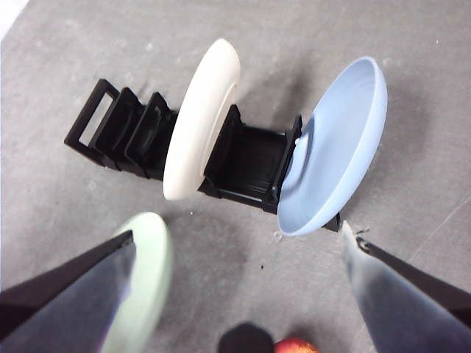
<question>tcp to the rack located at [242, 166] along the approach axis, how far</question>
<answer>32.8 cm</answer>
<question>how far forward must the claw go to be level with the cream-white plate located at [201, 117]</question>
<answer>19.5 cm</answer>
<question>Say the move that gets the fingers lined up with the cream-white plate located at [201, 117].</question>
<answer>3.7 cm to the left, 1.1 cm up</answer>
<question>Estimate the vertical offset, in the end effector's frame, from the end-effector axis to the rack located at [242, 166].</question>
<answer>8.6 cm down</answer>
